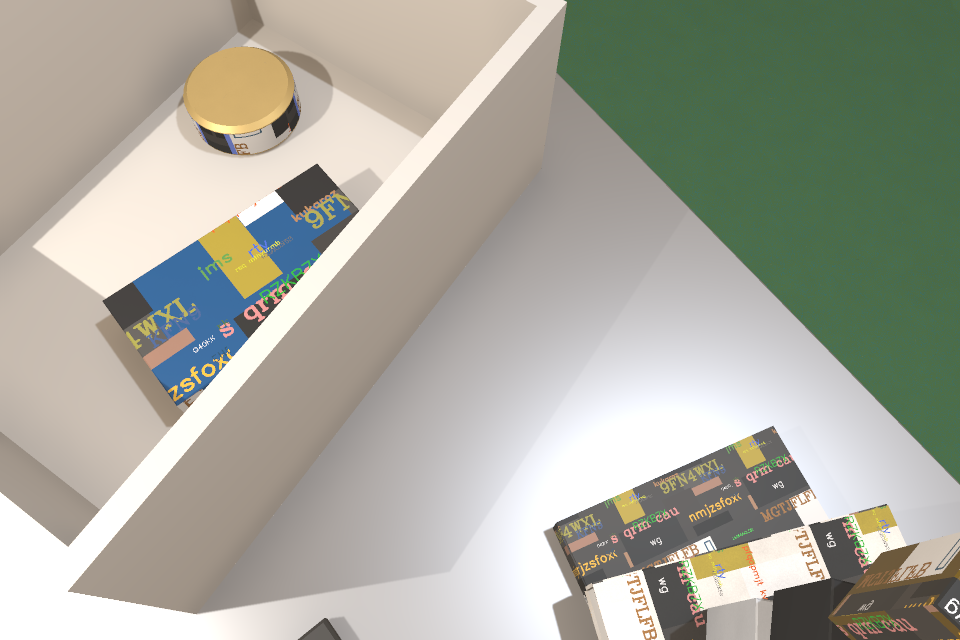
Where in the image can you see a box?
[228,283]

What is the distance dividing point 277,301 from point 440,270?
0.111 metres

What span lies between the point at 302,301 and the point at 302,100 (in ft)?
1.030

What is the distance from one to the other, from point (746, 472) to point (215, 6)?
535 mm

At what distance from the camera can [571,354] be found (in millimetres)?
552

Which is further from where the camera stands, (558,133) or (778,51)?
(778,51)

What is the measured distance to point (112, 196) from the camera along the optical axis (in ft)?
1.950

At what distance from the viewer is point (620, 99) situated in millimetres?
1657

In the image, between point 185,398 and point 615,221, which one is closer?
point 185,398

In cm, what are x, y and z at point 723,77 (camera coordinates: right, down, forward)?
(53.0, -52.8, 168.6)

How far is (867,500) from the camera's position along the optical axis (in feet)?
1.686

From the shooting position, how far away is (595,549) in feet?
1.566

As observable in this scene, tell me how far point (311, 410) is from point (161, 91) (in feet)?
1.076

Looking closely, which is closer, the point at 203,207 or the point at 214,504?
the point at 214,504

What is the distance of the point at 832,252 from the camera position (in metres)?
1.515

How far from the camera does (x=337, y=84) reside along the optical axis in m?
0.642

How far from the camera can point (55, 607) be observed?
1.568ft

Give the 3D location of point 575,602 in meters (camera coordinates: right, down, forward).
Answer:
(0.060, 0.177, 0.485)
